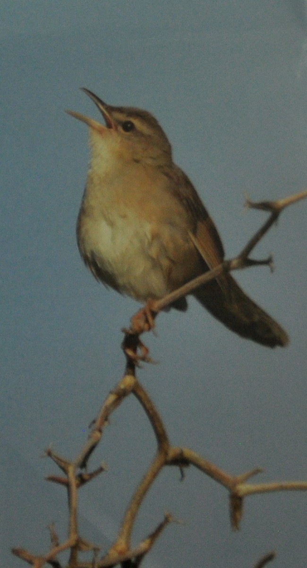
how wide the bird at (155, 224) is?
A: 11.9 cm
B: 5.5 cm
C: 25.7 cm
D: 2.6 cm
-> B
